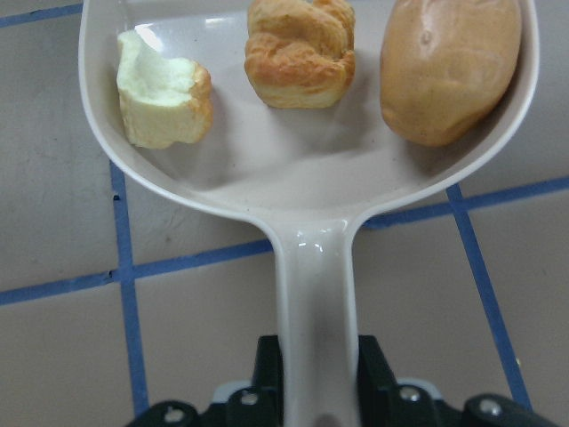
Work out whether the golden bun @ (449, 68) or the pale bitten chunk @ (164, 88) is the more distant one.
pale bitten chunk
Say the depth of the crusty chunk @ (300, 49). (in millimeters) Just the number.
218
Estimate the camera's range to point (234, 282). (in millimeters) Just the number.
318
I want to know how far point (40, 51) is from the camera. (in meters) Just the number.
0.375
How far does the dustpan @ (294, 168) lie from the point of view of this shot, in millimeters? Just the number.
226
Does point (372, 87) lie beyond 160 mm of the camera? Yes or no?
Yes
